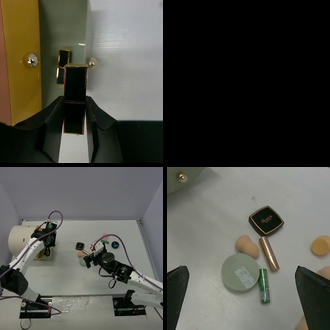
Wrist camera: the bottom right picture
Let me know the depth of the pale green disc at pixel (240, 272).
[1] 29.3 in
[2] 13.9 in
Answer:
[2] 13.9 in
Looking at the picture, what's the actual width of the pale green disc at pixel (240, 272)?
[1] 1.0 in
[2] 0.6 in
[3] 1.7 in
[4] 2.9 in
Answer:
[4] 2.9 in
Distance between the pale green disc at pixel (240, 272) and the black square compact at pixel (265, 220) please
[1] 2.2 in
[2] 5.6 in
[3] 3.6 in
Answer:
[2] 5.6 in
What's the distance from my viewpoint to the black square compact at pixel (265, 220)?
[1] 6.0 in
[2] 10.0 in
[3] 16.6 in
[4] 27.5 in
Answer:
[3] 16.6 in
